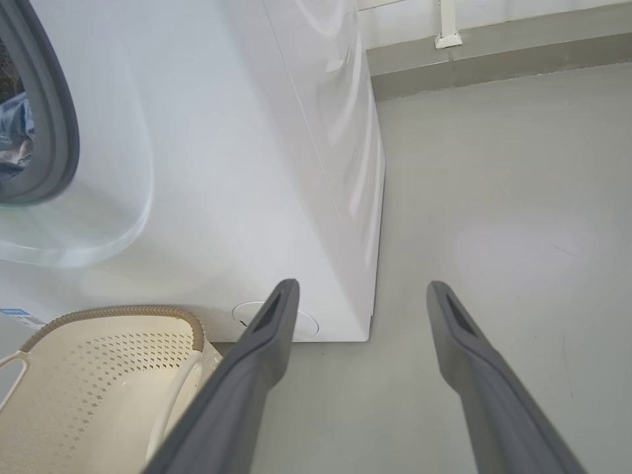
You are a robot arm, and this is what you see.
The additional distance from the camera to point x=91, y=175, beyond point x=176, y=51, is 112 mm.
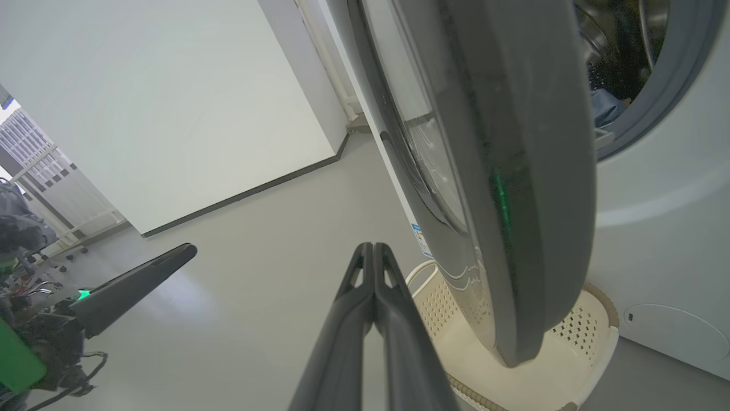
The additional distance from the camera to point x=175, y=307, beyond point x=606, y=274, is 667 mm.
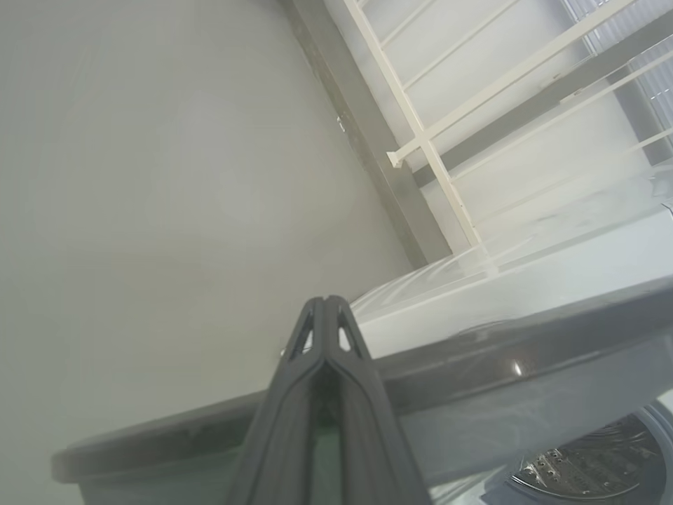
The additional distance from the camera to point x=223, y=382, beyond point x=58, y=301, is 122 mm.
